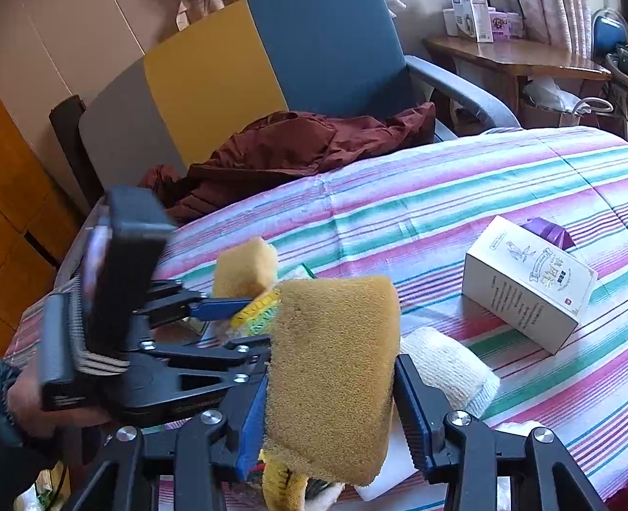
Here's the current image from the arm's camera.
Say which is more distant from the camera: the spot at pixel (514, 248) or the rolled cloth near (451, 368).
the spot at pixel (514, 248)
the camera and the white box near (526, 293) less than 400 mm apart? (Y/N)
Y
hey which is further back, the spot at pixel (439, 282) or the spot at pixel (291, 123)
the spot at pixel (291, 123)
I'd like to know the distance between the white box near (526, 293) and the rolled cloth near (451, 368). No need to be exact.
74 mm
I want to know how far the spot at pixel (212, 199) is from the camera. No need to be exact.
500 mm
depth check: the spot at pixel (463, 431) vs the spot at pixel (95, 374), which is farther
the spot at pixel (95, 374)
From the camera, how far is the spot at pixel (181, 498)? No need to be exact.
41 mm
